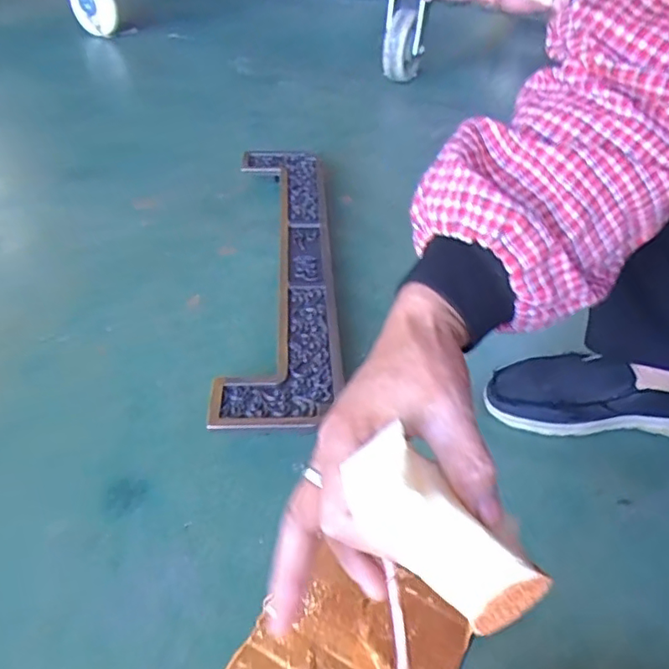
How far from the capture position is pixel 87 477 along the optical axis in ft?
1.687

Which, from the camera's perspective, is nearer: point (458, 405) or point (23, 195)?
point (458, 405)

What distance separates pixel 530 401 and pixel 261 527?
27.7 centimetres

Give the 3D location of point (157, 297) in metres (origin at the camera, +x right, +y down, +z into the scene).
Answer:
(-0.217, -0.045, 0.717)

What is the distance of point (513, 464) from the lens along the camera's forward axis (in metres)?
0.553

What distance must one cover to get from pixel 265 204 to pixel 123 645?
635 millimetres

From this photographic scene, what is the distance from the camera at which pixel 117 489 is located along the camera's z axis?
1.678 ft

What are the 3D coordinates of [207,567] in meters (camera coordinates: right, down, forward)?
(-0.101, 0.186, 0.459)

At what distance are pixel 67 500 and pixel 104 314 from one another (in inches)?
10.07

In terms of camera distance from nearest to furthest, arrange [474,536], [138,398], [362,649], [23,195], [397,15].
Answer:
1. [474,536]
2. [362,649]
3. [138,398]
4. [23,195]
5. [397,15]

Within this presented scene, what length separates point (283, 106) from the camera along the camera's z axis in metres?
1.209

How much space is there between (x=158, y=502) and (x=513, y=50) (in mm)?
1431

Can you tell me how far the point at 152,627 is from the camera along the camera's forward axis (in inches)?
16.67

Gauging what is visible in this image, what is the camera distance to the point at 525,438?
57.4 cm

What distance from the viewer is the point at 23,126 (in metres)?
1.127

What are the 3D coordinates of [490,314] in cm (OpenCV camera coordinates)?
(8.2, -1.0, 31.2)

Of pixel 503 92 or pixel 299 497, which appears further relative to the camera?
pixel 503 92

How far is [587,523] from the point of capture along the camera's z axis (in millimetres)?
500

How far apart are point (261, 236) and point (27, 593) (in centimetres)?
52.4

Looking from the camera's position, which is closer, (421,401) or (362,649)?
(421,401)

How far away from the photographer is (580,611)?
1.424 ft

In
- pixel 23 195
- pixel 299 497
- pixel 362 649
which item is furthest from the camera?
pixel 23 195

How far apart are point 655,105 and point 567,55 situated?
0.163ft
